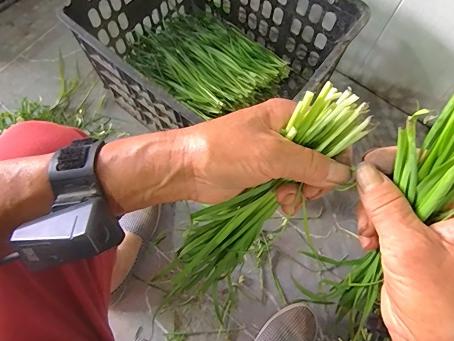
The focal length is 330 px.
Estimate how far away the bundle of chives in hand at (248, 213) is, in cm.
25.1
